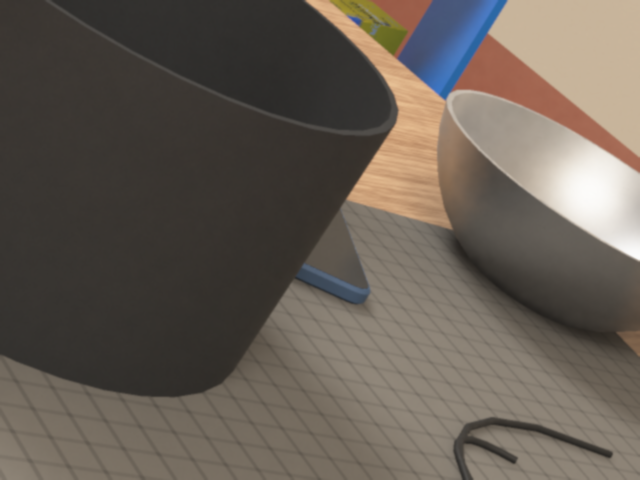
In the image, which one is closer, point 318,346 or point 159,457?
point 159,457

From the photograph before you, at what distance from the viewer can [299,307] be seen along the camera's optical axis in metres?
0.874

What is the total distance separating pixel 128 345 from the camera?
0.705 meters

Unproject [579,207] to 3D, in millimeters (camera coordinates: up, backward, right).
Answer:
(18, -1129, 141)

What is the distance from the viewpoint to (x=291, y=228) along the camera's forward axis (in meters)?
0.717

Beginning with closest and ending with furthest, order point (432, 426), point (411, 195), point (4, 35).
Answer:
point (4, 35), point (432, 426), point (411, 195)

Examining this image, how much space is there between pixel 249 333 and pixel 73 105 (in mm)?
132

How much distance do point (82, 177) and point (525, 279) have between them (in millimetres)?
381

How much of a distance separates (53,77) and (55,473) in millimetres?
124

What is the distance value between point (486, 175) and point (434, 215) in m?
0.102

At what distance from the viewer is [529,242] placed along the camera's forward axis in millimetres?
987

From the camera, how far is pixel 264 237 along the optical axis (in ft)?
2.325

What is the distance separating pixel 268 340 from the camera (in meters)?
0.826

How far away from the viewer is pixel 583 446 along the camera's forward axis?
0.906 meters

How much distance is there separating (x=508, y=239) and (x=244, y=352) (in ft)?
0.830

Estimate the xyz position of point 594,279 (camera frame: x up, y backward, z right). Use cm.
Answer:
(-1.9, -98.5, 13.0)

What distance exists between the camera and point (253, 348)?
0.811m

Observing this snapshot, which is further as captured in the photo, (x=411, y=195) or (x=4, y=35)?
(x=411, y=195)

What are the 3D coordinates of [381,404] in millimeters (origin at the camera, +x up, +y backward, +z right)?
(-66, -831, 25)

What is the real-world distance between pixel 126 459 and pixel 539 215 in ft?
1.153

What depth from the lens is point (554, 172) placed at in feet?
3.706

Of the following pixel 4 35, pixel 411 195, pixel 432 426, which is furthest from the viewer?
pixel 411 195
